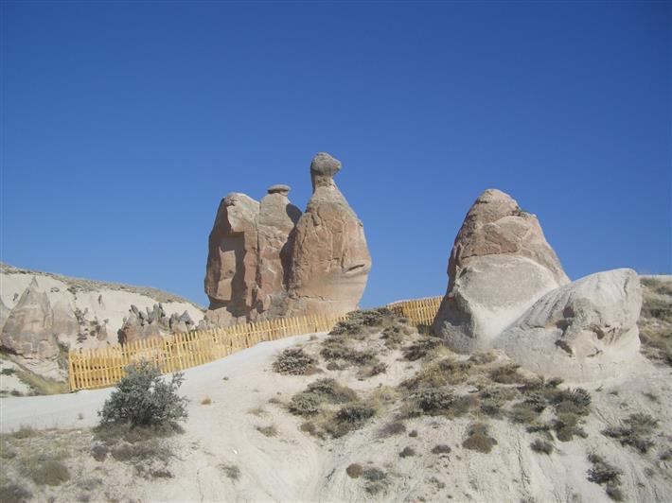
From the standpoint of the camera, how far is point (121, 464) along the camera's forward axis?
1065cm

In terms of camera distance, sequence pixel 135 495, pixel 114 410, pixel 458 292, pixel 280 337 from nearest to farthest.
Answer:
pixel 135 495, pixel 114 410, pixel 458 292, pixel 280 337

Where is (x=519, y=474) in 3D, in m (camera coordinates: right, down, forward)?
(3.16, 3.84, 11.24)

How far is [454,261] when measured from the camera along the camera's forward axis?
61.0 ft

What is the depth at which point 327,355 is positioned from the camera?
17.5 m

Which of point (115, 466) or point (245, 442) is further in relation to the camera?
point (245, 442)

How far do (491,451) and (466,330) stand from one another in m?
4.81

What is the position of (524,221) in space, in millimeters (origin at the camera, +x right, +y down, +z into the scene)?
(5265, -831, 18188)

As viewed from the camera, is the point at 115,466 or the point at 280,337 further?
the point at 280,337

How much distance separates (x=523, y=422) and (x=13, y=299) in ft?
105

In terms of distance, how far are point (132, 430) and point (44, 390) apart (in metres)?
10.1

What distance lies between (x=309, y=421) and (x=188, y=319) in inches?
734

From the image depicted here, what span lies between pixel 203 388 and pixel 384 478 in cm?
573

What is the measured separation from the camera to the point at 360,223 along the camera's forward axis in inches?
897

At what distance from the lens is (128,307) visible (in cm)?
4366

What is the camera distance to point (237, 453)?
1200 cm

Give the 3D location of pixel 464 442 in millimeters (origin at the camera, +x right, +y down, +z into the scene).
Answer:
(2376, 3552, 12086)

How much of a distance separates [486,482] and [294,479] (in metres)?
3.45

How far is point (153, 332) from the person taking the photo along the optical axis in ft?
85.1

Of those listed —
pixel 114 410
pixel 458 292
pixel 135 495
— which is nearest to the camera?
pixel 135 495

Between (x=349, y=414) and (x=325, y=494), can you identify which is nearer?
(x=325, y=494)

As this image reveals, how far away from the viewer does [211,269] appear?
25.7 m

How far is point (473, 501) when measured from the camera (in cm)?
1084
